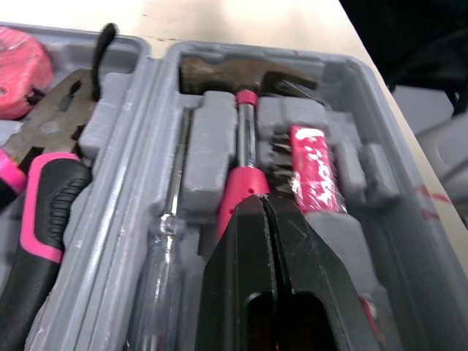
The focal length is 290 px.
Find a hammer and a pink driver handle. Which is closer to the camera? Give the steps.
Hammer: at (257, 76), depth: about 15.7 cm
Pink driver handle: at (246, 180), depth: about 11.6 cm
Depths: 11.6 < 15.7
Closer: pink driver handle
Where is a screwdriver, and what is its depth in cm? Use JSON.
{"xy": [153, 322], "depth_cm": 8.7}
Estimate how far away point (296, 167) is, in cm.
12.3
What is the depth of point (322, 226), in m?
0.108
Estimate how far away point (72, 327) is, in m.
0.080
